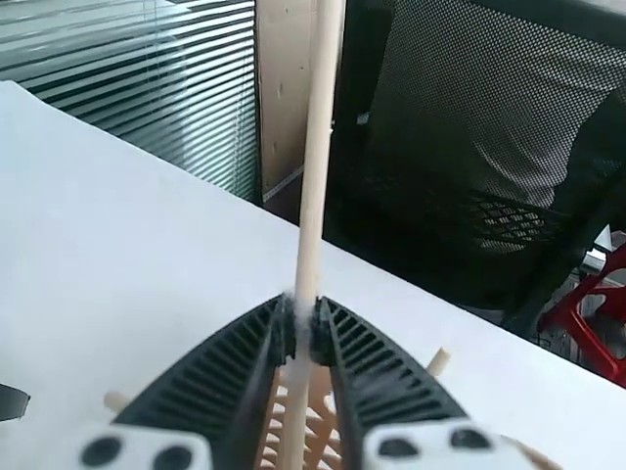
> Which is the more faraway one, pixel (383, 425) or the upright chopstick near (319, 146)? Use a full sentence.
Ranking pixel (383, 425) and the upright chopstick near (319, 146) by depth, the farther comes out as the upright chopstick near (319, 146).
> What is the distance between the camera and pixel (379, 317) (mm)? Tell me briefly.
Pixel (379, 317) appears at a camera distance of 395 mm.
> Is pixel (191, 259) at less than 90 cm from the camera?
Yes
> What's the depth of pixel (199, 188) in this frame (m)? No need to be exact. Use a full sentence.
In this image, the depth of pixel (199, 188) is roughly 0.51 m.
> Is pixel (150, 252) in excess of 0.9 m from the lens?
No
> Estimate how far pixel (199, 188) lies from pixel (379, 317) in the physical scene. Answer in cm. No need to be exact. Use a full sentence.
The direct distance between pixel (379, 317) and pixel (199, 188) works out to 26 cm.
